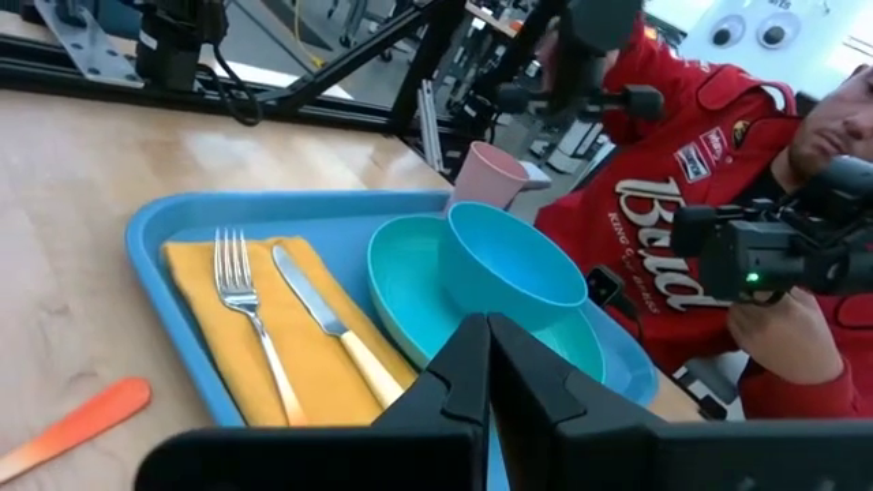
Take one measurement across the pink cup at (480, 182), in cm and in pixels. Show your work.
Actual size ≈ 6.9 cm
Edges: (460, 174), (513, 196)
Size in pixels = √((513 - 460)² + (196 - 174)²) = 57 px
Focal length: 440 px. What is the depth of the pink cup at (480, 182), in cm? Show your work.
Distance = focal length × actual size / size in pixels = 440 × 6.9 / 57 = 53.3 cm
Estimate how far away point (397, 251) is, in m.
0.44
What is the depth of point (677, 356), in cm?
60.7
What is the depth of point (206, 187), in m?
0.40
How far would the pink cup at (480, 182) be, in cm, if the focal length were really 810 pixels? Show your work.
Distance = focal length × actual size / size in pixels = 810 × 6.9 / 57 = 98.1 cm
